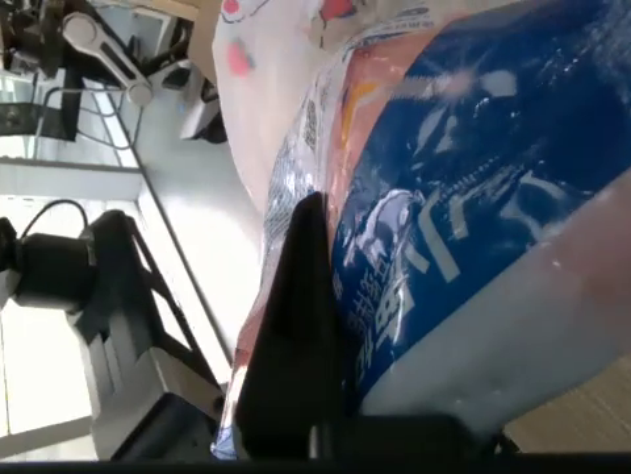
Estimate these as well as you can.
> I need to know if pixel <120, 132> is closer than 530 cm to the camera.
yes
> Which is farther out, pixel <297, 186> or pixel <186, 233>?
pixel <186, 233>
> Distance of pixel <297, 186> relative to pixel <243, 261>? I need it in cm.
181
